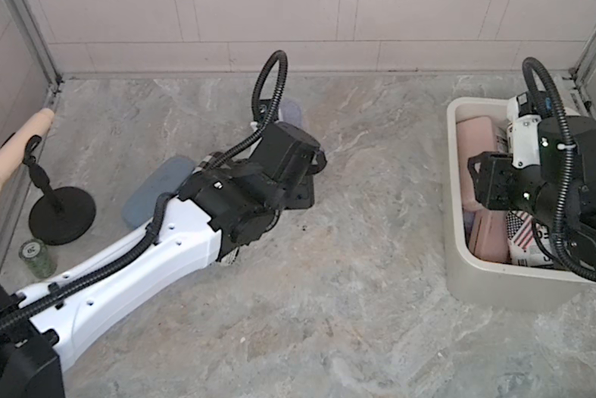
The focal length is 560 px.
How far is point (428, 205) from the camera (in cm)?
101.8
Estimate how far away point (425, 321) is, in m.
0.879
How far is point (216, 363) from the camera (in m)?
0.837
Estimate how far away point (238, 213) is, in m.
0.553
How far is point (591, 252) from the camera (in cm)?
52.3
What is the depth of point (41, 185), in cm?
90.2
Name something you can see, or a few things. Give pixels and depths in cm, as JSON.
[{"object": "black microphone stand", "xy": [61, 216], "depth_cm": 97.0}]
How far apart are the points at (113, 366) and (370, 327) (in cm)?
39.4
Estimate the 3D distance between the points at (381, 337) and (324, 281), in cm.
12.4
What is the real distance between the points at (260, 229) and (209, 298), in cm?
37.0
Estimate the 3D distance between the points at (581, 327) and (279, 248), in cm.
49.3
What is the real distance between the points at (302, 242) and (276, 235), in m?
0.049
